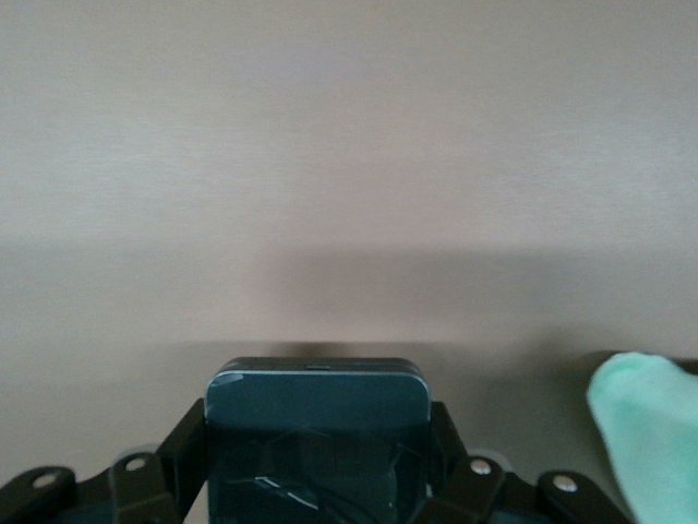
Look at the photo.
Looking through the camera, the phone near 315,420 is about 136 mm away.
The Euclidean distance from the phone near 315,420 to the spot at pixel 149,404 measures 92 mm.
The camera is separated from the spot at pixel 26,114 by 173 mm.
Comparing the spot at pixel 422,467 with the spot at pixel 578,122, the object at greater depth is the spot at pixel 578,122.
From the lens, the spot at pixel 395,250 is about 184 mm away.
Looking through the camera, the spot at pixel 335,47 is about 175 mm away.
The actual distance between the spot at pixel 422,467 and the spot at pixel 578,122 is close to 155 mm.
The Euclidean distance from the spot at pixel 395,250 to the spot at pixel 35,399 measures 171 mm.
